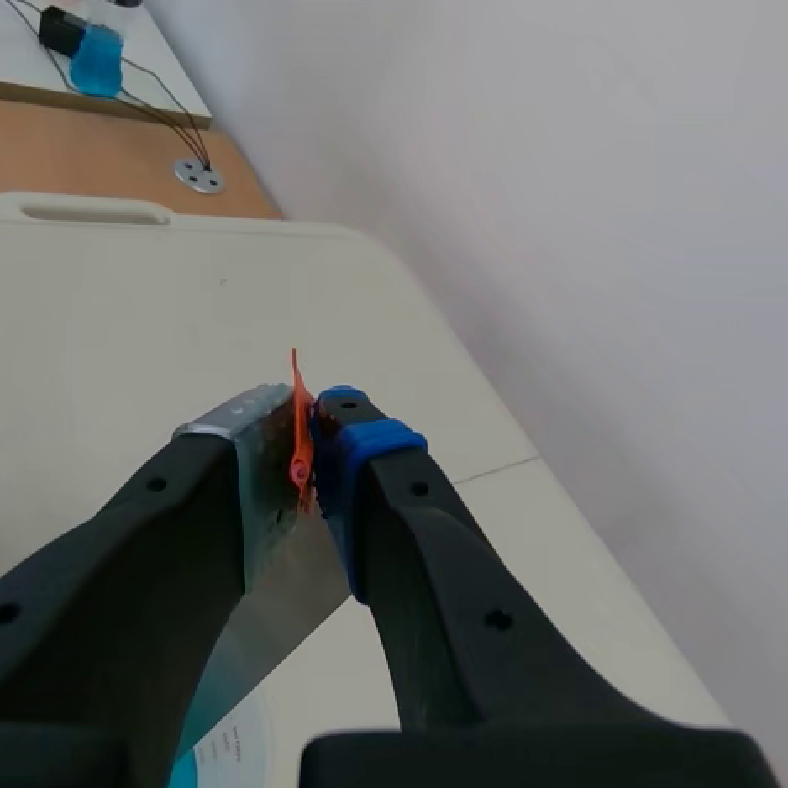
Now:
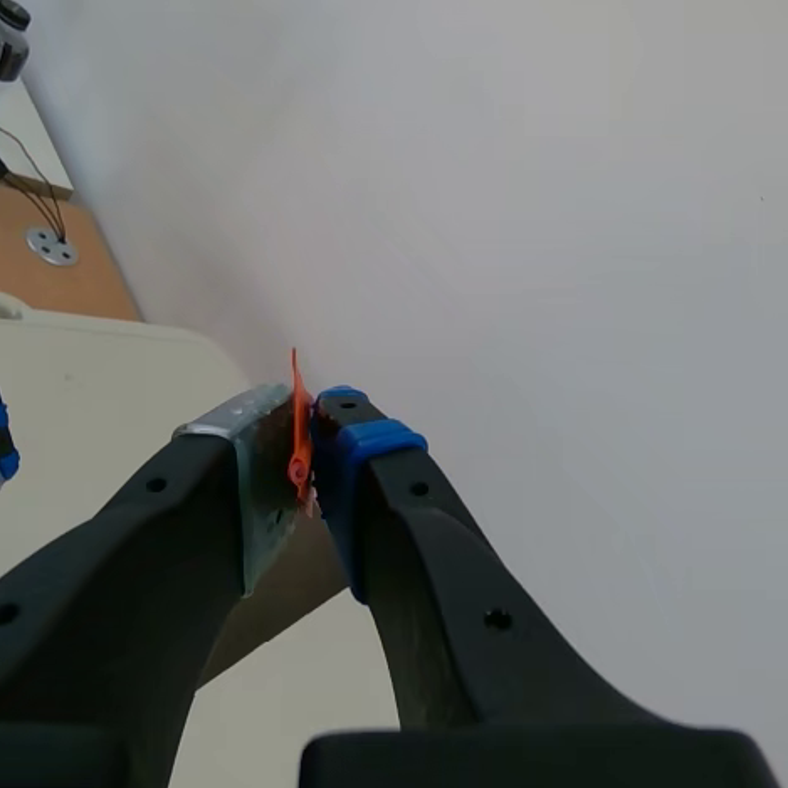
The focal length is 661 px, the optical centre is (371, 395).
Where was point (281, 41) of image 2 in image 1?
out of view
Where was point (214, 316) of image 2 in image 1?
[366, 221]
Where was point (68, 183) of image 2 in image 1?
[205, 111]
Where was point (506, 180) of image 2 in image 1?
out of view
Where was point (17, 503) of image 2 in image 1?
[182, 410]
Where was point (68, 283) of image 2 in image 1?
[217, 208]
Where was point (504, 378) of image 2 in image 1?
[722, 232]
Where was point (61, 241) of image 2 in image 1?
[207, 169]
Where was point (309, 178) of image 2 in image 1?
[455, 40]
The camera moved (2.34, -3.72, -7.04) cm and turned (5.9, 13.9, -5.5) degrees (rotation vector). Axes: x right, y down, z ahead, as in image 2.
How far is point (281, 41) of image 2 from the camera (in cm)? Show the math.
Same point in image 1: out of view, so can't triangulate
Depth by eye ≈ 82.3 cm
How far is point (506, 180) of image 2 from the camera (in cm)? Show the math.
Same point in image 1: out of view, so can't triangulate
Depth by eye ≈ 66.3 cm
